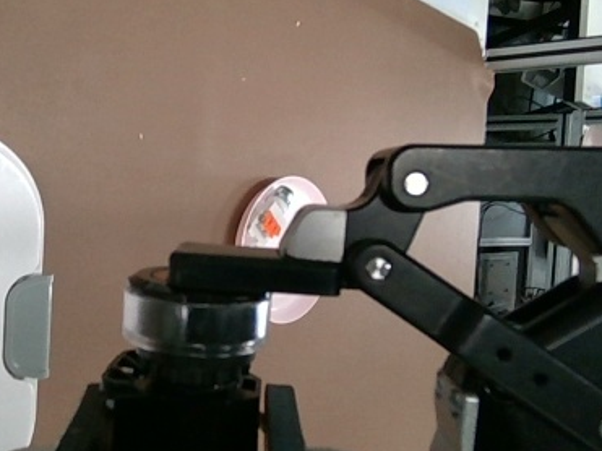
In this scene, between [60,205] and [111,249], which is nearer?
[60,205]

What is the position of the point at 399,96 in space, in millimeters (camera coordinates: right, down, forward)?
(151, -201, 992)

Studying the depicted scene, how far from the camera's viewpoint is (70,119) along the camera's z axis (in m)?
0.543

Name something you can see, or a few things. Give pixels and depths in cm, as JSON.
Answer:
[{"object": "orange switch", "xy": [190, 417], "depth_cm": 13.5}]

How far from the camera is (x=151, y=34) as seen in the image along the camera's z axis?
0.606 m

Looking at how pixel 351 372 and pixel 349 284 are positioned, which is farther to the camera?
pixel 351 372

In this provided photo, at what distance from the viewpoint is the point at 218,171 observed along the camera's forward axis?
2.286 feet

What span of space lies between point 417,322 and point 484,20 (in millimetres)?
1230

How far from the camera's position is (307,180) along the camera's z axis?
797 mm

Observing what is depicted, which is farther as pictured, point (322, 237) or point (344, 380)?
point (344, 380)

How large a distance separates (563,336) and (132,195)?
1.690 feet

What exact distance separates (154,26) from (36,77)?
14.4 centimetres

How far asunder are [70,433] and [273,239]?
0.616 m

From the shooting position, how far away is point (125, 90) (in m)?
0.589

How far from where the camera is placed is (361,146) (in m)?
0.916

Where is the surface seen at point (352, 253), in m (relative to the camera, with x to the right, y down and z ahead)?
(0.012, 0.006, 0.148)

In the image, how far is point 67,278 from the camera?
554 millimetres

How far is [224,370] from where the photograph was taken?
0.454ft
